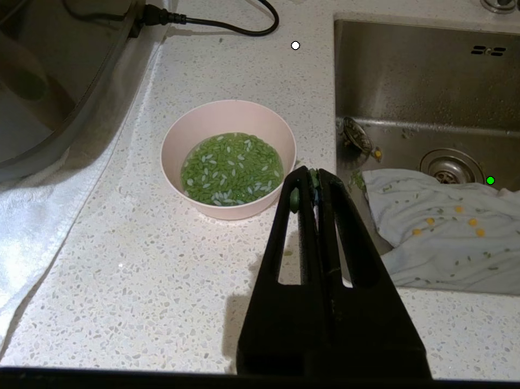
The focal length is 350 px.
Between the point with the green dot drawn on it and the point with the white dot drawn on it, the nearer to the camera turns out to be the point with the white dot drawn on it.
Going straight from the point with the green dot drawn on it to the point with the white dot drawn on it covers 42.5 cm.
